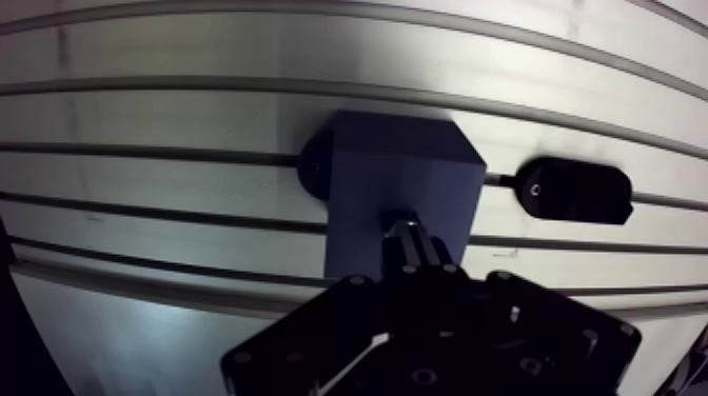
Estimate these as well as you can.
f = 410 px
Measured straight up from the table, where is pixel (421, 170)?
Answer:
It's 0.069 meters up.
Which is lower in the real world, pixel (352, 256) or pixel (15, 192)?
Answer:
It's pixel (15, 192).
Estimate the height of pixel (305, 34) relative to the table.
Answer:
Its height is 0.000 meters.
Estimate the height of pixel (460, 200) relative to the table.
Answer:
It's 0.069 meters up.
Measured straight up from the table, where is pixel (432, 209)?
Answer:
It's 0.070 meters up.
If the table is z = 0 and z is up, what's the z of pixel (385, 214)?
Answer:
It's 0.070 meters up.
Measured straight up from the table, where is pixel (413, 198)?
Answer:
It's 0.070 meters up.
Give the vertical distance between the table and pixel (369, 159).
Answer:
Its height is 0.069 meters.
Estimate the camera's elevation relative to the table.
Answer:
It's 0.241 meters up.
